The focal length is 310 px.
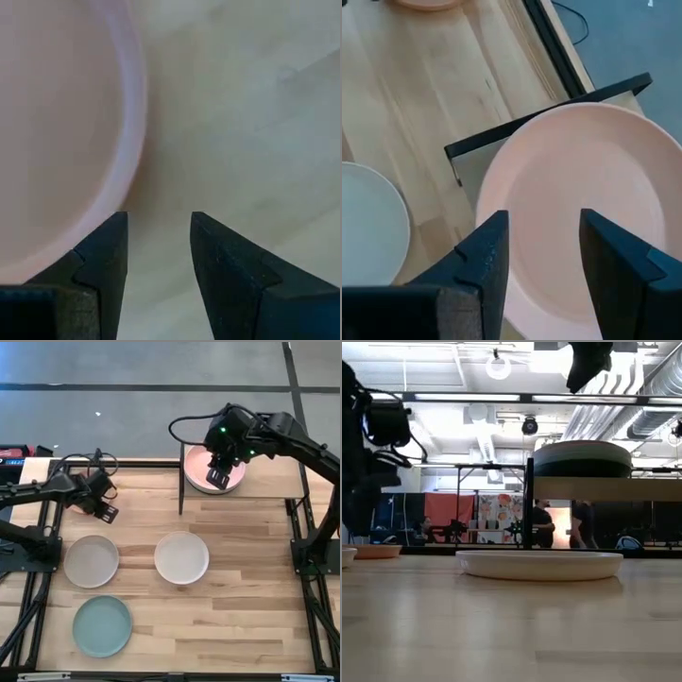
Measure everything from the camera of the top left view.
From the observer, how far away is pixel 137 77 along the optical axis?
14.1 centimetres

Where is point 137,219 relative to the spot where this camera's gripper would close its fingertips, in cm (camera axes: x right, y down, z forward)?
(-1.4, 0.4, 3.8)

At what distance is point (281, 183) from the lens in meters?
0.15

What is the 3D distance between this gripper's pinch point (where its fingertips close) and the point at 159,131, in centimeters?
5.2

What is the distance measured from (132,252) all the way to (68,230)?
1.31 inches

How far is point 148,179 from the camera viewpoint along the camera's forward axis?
0.15 metres

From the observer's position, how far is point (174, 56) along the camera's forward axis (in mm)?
142

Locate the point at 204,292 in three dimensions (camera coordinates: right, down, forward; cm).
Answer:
(1.0, 3.7, 9.2)

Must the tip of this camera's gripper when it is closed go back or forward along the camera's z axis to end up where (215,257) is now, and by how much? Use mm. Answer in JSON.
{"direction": "back", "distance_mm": 27}

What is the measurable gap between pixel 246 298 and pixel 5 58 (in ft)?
0.45

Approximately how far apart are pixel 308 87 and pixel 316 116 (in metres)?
0.01

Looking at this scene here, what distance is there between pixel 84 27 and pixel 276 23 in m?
0.09

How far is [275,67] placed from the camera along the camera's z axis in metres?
0.15

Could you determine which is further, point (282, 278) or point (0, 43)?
point (0, 43)

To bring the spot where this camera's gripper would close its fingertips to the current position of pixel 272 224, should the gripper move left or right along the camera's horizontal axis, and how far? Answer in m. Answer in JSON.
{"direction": "right", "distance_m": 0.052}

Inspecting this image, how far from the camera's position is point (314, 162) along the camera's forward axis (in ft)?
0.51

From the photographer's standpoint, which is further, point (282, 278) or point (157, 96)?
point (157, 96)

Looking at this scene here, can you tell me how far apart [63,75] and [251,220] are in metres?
0.11

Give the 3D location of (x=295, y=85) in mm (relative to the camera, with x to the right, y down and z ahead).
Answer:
(58, -40, 150)

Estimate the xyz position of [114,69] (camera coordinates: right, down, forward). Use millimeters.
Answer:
(-26, -46, 140)

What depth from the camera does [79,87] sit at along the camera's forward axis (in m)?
0.14

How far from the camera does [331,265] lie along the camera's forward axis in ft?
0.53

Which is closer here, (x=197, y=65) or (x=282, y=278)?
(x=282, y=278)

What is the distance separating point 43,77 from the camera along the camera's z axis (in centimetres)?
13.6

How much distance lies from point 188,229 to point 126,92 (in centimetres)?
7.2
